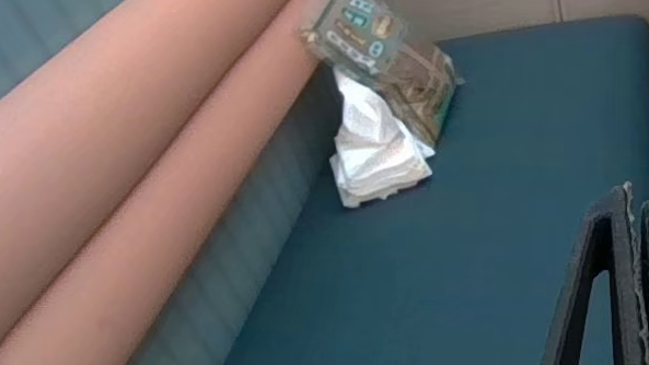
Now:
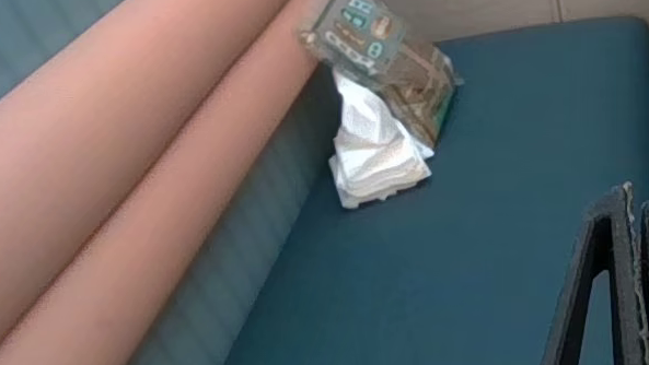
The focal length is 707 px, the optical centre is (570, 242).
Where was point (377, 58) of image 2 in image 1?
[378, 57]
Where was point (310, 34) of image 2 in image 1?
[311, 33]
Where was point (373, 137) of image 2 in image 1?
[374, 136]
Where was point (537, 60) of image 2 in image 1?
[538, 60]
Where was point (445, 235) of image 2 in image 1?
[446, 234]
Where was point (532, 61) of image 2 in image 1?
[533, 61]
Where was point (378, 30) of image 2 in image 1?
[379, 29]
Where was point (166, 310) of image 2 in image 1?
[167, 309]
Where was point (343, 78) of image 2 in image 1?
[344, 77]
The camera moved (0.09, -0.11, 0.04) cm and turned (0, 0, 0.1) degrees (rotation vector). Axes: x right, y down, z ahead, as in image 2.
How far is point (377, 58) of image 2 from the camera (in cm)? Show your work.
Same point in image 1: (378, 57)
Lens distortion: small
Without the rotation = (378, 57) rotated by (0, 0, -0.1) degrees = (378, 57)
Parallax in x = 378 - 377 = 1 px, too small to triangulate
Estimated depth ≈ 107.1 cm
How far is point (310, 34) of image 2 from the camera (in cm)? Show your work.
Same point in image 1: (311, 33)
Lens distortion: small
Without the rotation = (311, 33) rotated by (0, 0, -0.1) degrees = (311, 33)
Parallax in x = 311 - 310 = 1 px, too small to triangulate
Estimated depth ≈ 98.6 cm
